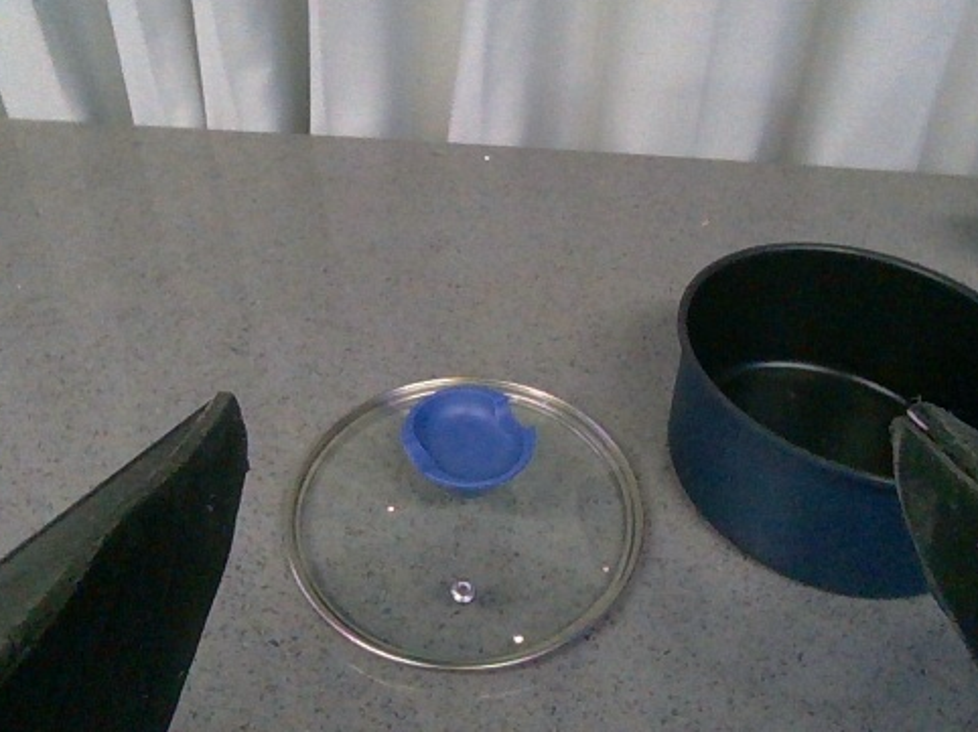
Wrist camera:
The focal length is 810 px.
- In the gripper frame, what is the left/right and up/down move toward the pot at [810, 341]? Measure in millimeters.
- 177 mm to the right, 205 mm down
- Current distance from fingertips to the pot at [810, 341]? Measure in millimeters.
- about 405 mm
